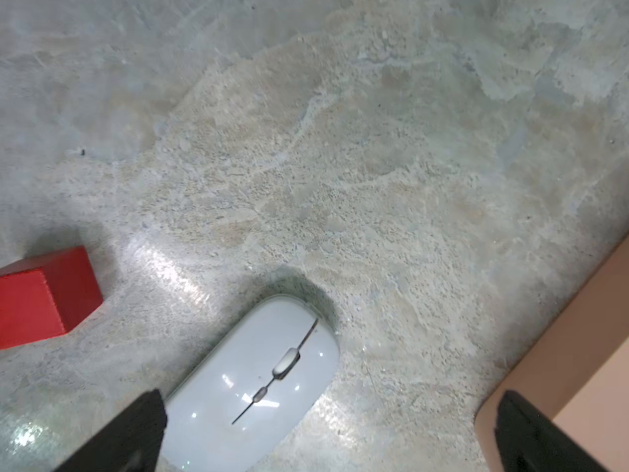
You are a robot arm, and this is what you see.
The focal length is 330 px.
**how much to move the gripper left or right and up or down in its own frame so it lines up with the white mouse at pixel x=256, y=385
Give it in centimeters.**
Move 3 centimeters left and 5 centimeters down.

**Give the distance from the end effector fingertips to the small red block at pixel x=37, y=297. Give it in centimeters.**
Distance is 13 centimeters.

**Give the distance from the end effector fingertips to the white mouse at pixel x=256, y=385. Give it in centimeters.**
Distance is 8 centimeters.

